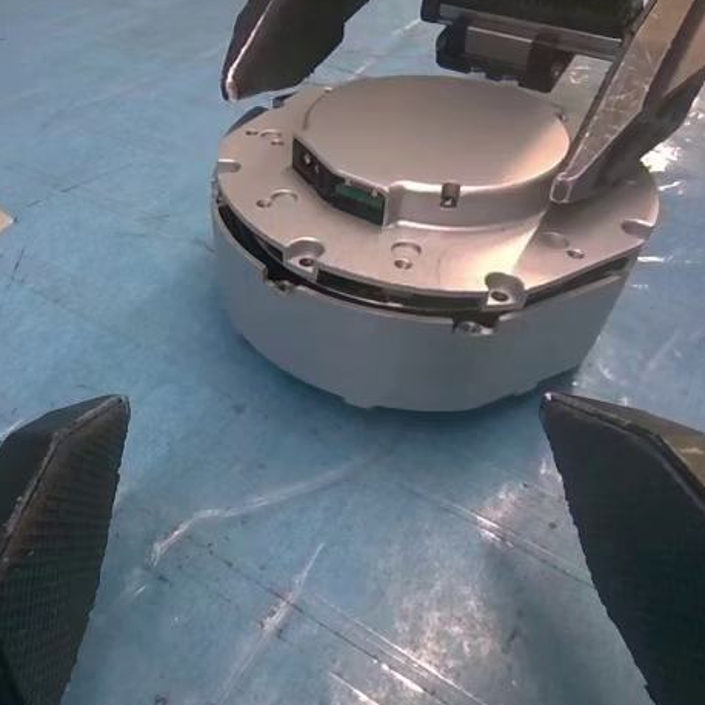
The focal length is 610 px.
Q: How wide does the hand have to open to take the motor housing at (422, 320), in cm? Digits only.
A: 8.1
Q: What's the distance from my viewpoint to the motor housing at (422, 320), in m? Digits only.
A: 0.104
